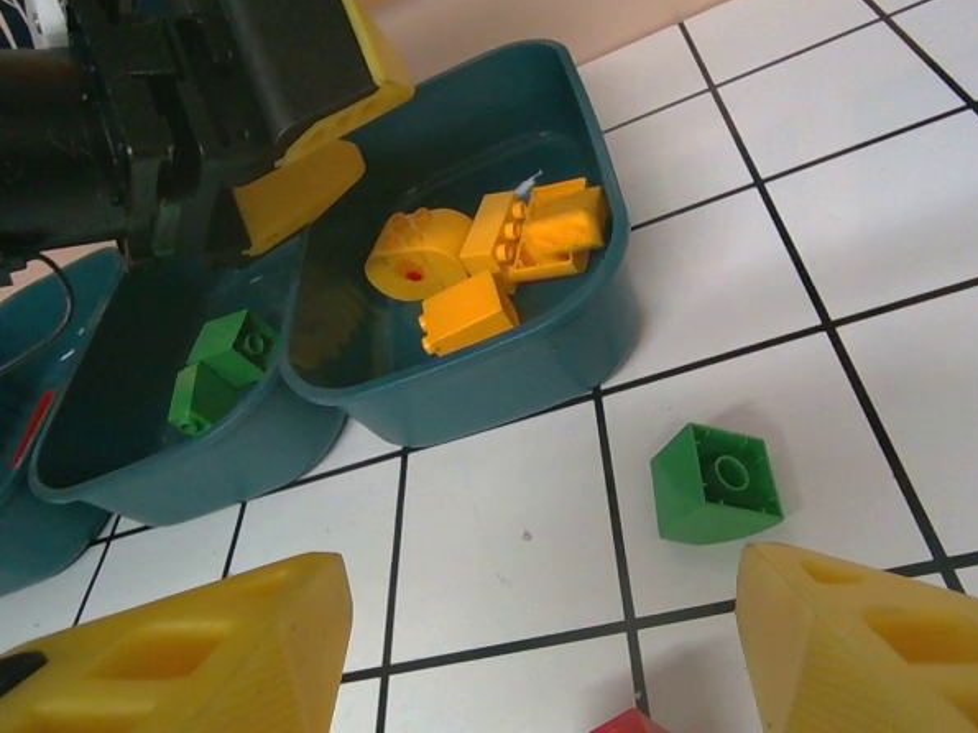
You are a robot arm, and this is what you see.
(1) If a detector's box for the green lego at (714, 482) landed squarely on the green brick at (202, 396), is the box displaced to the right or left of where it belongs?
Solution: Left
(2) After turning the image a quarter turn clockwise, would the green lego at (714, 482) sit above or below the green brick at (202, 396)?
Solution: Below
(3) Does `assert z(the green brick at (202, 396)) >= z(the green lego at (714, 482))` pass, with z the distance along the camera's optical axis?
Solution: Yes
